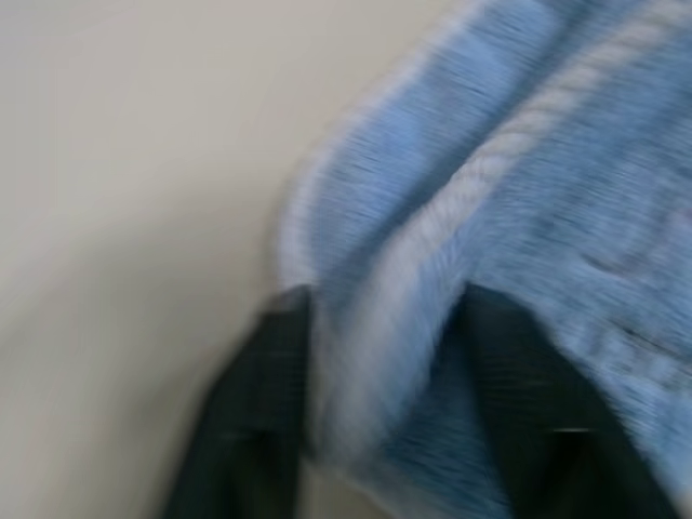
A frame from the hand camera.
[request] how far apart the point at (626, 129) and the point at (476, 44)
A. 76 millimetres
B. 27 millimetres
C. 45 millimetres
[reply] C.
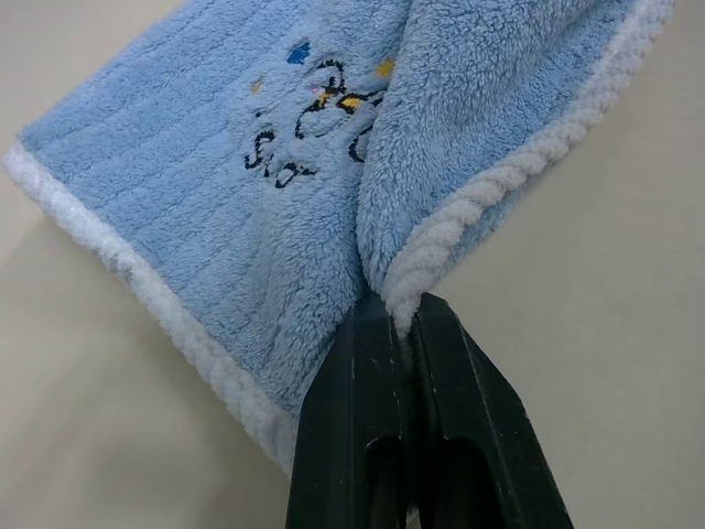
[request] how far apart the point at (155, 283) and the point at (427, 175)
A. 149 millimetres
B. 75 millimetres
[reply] B.
